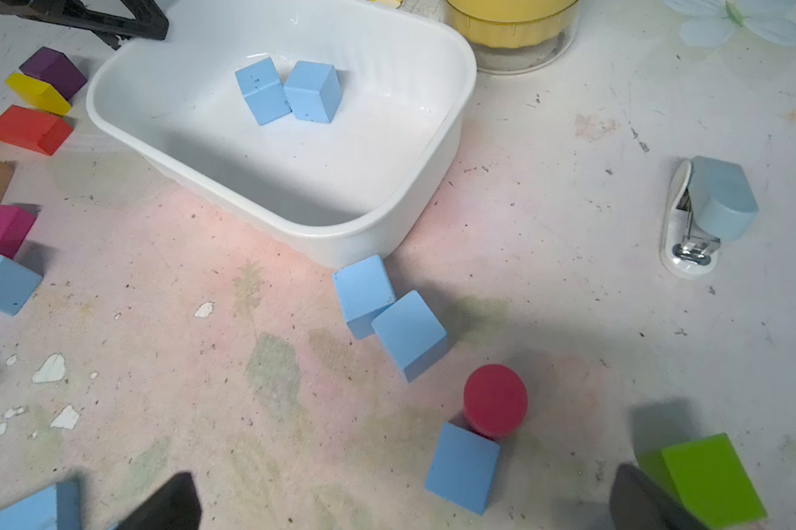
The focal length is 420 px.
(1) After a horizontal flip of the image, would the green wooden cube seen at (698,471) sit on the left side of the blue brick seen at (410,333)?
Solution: yes
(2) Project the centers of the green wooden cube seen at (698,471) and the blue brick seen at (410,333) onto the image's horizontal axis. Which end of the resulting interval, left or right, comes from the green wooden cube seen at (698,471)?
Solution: right
